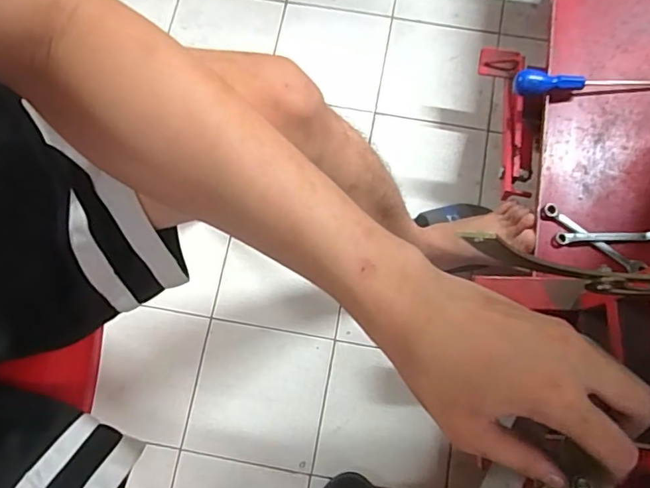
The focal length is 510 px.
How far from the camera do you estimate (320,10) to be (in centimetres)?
95.6

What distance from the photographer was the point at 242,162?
0.271 metres

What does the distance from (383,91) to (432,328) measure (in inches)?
28.48

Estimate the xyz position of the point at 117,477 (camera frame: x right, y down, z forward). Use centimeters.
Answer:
(-15.9, 18.0, 40.0)

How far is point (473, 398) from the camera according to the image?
246mm

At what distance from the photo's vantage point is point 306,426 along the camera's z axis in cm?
77.5

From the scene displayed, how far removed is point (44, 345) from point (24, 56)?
0.247m

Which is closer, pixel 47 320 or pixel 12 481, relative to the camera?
pixel 12 481

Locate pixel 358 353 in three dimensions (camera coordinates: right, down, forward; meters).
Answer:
(0.053, 0.170, 0.795)

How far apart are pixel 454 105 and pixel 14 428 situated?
774 millimetres

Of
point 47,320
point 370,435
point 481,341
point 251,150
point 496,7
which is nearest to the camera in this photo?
point 481,341

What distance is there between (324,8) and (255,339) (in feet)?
2.020

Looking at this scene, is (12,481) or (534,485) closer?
(534,485)

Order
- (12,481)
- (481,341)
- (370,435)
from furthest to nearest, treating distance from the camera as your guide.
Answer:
(370,435) > (12,481) > (481,341)

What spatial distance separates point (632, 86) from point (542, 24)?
270 millimetres

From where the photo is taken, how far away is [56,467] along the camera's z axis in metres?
0.377

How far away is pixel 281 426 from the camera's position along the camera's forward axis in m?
0.777

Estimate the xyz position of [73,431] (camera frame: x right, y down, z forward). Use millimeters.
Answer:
(-193, 145, 400)

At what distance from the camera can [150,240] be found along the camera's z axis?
381mm

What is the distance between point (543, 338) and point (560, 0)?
0.672 metres

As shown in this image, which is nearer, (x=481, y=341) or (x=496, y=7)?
(x=481, y=341)

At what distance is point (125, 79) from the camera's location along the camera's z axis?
0.263 meters

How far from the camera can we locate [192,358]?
81.5cm
